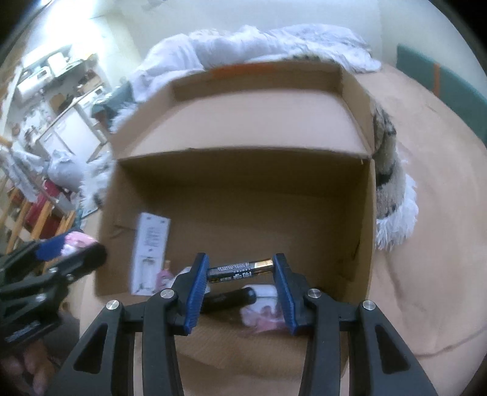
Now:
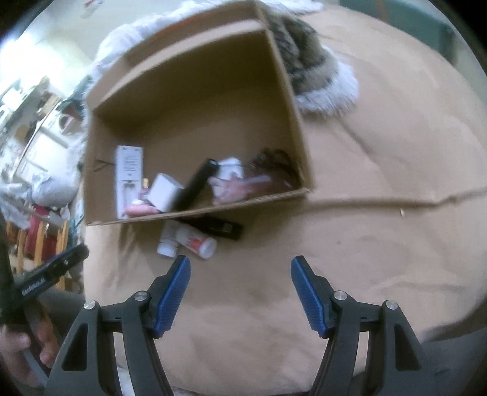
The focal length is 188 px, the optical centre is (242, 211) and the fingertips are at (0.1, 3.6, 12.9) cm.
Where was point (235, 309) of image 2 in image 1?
out of view
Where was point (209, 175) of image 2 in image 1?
[242, 305]
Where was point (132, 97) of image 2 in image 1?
[173, 164]
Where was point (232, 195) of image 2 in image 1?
[260, 327]
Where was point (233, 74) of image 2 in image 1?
[302, 184]
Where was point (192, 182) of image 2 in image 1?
[221, 298]
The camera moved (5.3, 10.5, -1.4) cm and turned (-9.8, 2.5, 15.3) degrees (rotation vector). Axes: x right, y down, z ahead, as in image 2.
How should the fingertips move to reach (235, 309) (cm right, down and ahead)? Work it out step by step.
Same point in image 1: out of view, so can't triangulate
Estimated depth ≈ 18.4 cm
Right of the camera ≈ -0.8 cm
Down from the camera ≈ 10.7 cm
Offset = (right, down, depth) - fingertips = (-0.8, 10.7, 18.4) - (0.1, 3.6, 12.9) = (-0.9, 7.1, 5.5) cm
Is that point where the fingertips would close? no
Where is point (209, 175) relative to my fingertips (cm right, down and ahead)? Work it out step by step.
Same point in image 1: (242, 305)
Lens distortion: too large to triangulate
Estimated depth ≈ 21.1 cm
Right of the camera = (x - centre x) · depth / focal length = (209 - 242) · 21.1 / 188 = -3.7 cm
Down from the camera = (y - centre y) · depth / focal length = (175 - 211) · 21.1 / 188 = -4.0 cm
Offset = (right, down, depth) - fingertips = (-3.7, -4.0, 21.1) - (0.1, 3.6, 12.9) = (-3.8, -7.6, 8.2) cm
Is that point where the fingertips would close? no
